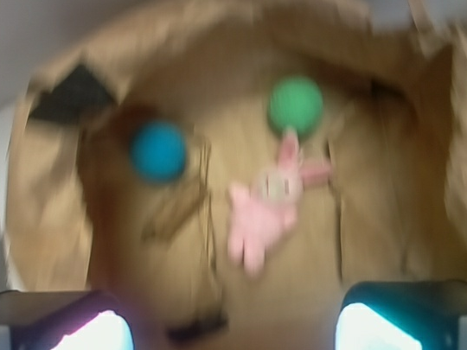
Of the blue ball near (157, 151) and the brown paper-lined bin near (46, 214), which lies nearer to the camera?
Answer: The brown paper-lined bin.
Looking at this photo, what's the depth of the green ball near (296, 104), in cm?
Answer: 20 centimeters.
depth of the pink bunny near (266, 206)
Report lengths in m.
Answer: 0.20 meters.
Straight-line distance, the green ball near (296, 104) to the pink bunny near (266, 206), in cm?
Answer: 7 centimeters.
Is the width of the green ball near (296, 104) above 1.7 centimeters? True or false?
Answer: True.
